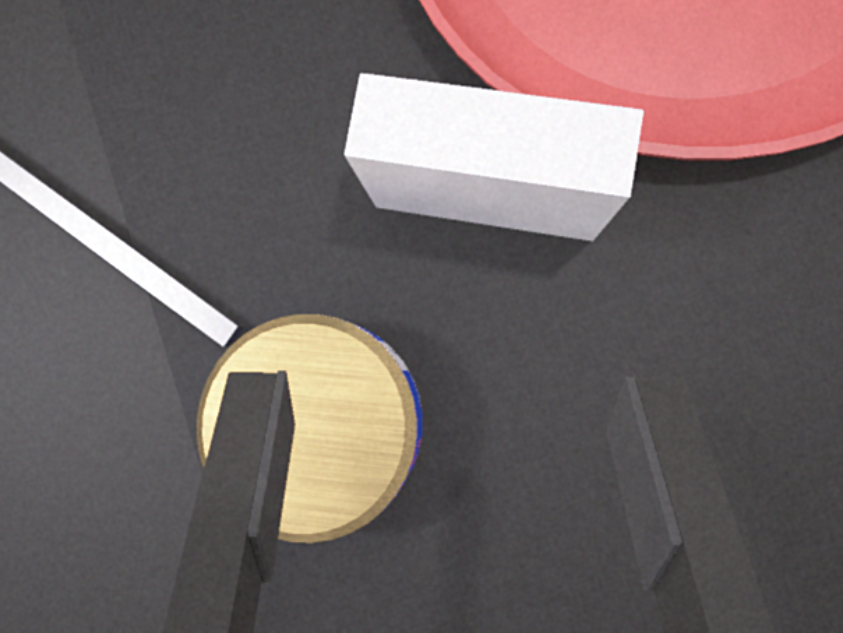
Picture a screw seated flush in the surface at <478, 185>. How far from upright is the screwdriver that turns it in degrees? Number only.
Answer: 90
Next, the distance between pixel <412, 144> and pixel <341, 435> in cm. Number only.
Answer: 10.8
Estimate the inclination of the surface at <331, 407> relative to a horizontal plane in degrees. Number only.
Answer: 0
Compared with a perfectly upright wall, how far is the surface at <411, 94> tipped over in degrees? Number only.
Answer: 90
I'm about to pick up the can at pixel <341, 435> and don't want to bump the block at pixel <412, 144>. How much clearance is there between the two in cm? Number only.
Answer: 5.1
